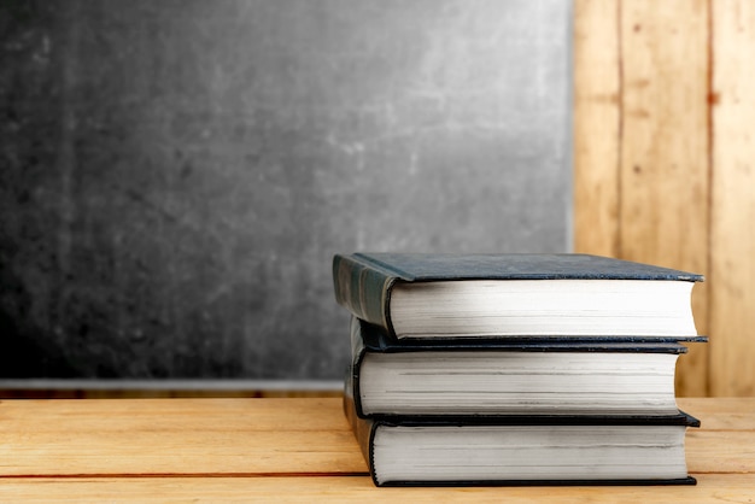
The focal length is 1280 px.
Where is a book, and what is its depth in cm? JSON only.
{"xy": [514, 297], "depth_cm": 63.8}
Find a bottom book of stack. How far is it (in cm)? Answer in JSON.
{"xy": [525, 449], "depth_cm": 64.1}
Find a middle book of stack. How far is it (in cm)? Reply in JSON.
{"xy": [518, 369], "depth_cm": 64.1}
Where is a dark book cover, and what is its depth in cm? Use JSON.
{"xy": [434, 267], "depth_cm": 67.0}
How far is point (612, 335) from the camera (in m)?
0.643
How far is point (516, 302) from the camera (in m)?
0.638
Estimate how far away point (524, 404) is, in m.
0.642
